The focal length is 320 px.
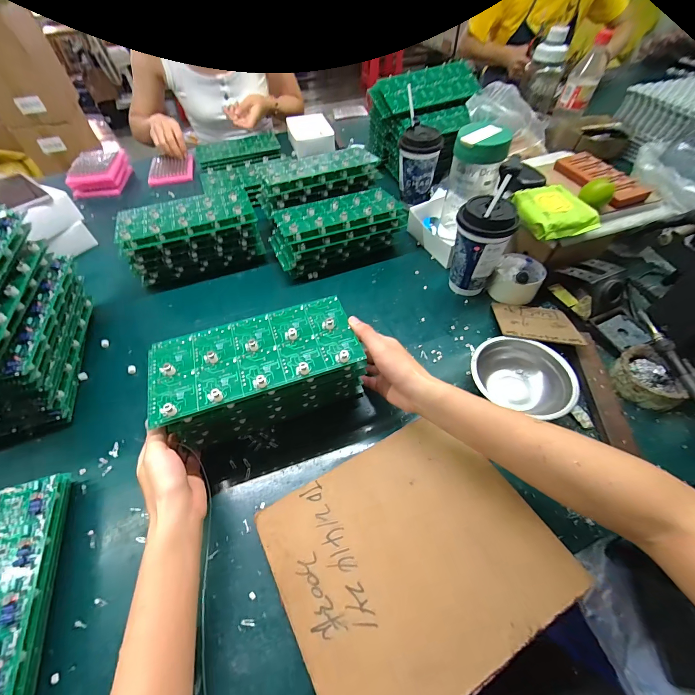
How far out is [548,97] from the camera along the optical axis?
89.5 centimetres

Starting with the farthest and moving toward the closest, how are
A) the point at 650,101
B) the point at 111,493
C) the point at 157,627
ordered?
the point at 650,101, the point at 111,493, the point at 157,627

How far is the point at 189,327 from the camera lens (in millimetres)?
552

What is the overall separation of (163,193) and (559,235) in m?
0.954

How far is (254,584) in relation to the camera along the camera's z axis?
0.325m

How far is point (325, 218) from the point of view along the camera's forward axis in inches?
22.69

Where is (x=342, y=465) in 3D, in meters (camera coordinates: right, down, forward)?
(-0.005, 0.140, 0.379)

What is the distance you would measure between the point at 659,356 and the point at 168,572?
62.5 centimetres

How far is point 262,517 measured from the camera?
0.347 m

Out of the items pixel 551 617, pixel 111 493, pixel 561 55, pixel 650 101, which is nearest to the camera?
pixel 551 617

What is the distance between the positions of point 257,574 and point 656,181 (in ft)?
2.827

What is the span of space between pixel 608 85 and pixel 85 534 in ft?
7.926

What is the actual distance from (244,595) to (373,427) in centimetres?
23.4

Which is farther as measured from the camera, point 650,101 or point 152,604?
point 650,101

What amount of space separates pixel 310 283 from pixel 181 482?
1.354 feet

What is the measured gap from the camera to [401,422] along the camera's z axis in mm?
431

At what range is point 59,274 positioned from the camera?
46.7 cm

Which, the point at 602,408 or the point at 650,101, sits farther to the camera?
the point at 650,101

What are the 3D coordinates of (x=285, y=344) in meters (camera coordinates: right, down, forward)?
(-0.071, -0.004, 0.369)

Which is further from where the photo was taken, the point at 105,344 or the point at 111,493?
the point at 105,344

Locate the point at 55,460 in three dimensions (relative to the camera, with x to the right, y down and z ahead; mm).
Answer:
(-387, 149, 424)

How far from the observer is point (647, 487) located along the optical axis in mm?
247

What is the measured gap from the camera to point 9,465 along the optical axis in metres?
0.415
